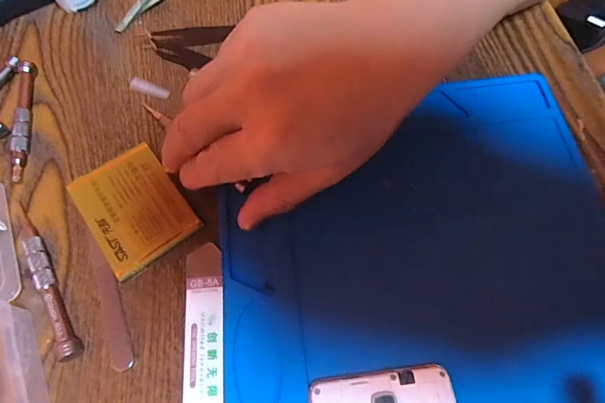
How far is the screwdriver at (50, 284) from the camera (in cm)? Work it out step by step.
Edges: (20, 202), (72, 359)
Physical span across the line of sight ≈ 9.4 cm
Apparent span = √((72 − 20)² + (359 − 202)²) = 165 px
Focal length ≈ 420 px
Distance = focal length × physical span ÷ apparent span = 420 × 9.4 ÷ 165 = 23.9 cm
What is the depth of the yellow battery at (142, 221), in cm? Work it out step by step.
Edges: (108, 161), (160, 256)
Physical span across the line of sight ≈ 6.7 cm
Apparent span = √((160 − 108)² + (256 − 161)²) = 108 px
Distance = focal length × physical span ÷ apparent span = 420 × 6.7 ÷ 108 = 26.1 cm
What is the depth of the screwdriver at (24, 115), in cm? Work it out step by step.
Edges: (27, 61), (16, 184)
Physical span across the line of sight ≈ 8.5 cm
Apparent span = √((27 − 16)² + (184 − 61)²) = 123 px
Distance = focal length × physical span ÷ apparent span = 420 × 8.5 ÷ 123 = 29.0 cm
